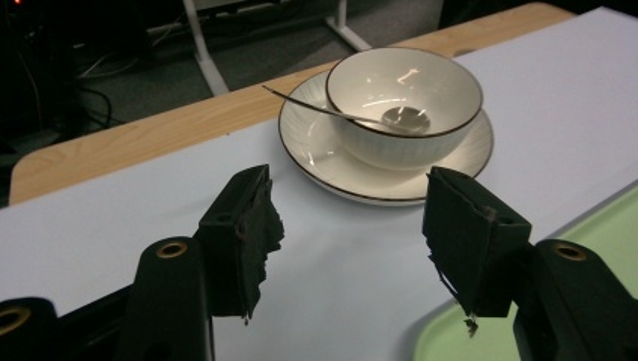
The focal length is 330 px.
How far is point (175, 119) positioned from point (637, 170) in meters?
0.451

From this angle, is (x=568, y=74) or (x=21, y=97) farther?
(x=21, y=97)

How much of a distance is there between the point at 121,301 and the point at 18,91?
4.457 ft

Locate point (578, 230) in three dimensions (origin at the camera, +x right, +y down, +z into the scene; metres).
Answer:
(0.186, 0.036, 0.232)

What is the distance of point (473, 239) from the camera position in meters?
0.079

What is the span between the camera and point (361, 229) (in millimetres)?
247

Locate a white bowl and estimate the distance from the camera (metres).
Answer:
[404, 101], 0.285 metres

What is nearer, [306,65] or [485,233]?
[485,233]

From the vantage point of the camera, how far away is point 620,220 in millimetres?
245

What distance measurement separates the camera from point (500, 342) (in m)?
0.190

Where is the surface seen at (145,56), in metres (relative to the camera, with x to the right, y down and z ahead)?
(-0.763, -0.546, 1.422)

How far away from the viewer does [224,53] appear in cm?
164.8

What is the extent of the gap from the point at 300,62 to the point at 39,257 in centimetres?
148.7

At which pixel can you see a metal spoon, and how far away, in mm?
(342,115), 220 mm

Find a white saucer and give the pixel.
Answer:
[316,148]

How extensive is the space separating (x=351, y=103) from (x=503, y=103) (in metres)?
0.185

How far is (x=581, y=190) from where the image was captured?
0.883 feet

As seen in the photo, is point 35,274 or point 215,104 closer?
point 35,274

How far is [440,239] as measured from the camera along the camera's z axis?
0.095 metres

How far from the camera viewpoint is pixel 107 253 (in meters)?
0.237
